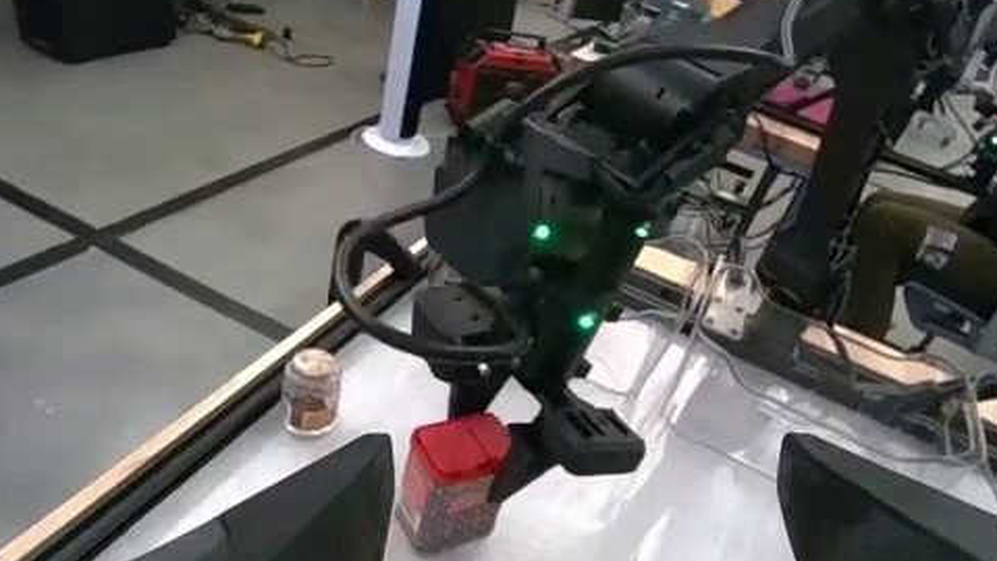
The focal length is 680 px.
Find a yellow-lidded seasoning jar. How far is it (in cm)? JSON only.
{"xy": [312, 377], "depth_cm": 48.0}
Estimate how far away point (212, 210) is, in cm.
227.3
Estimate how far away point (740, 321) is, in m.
0.768
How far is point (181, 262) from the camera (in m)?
2.008
